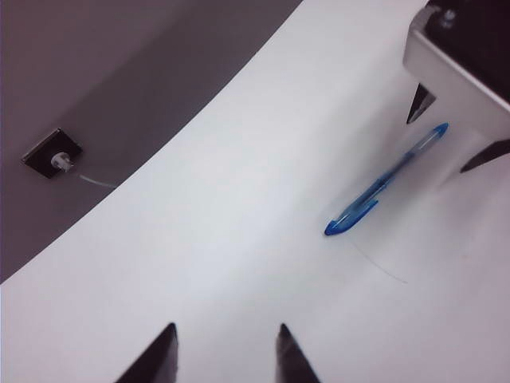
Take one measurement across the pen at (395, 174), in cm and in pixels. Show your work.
Actual span ≈ 14.9 cm
Endpoints: (328, 236), (446, 128)
Apparent span = √((446 − 328)² + (236 − 128)²) = 160 px
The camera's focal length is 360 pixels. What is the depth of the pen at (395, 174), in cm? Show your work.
Distance = focal length × actual span / apparent span = 360 × 14.9 / 160 = 33.5 cm
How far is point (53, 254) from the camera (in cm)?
31.3
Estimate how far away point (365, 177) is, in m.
0.320
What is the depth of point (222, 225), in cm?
31.3
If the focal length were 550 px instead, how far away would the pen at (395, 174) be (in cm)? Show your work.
Distance = focal length × actual span / apparent span = 550 × 14.9 / 160 = 51.2 cm
